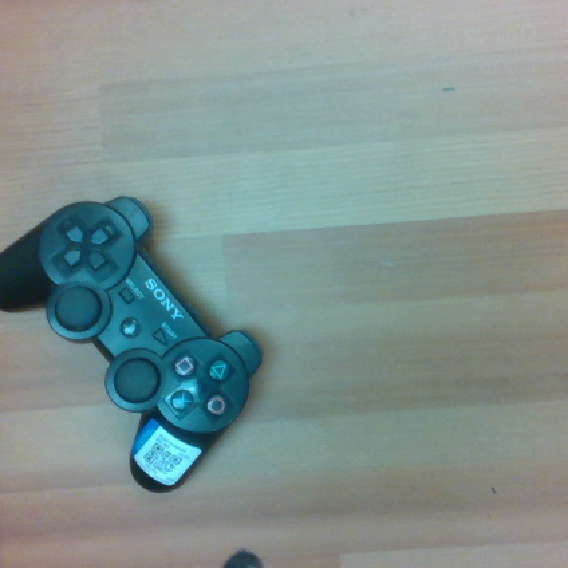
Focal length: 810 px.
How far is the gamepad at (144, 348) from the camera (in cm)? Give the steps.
Real size ≈ 13.9 cm
Edge pixels: (41, 223), (218, 437)
Size in pixels = √((218 - 41)² + (437 - 223)²) = 278 px
Distance from the camera = focal length × real size / size in pixels = 810 × 13.9 / 278 = 40.5 cm
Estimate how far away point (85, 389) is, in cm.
44.6
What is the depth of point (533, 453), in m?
0.438
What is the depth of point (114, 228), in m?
0.407
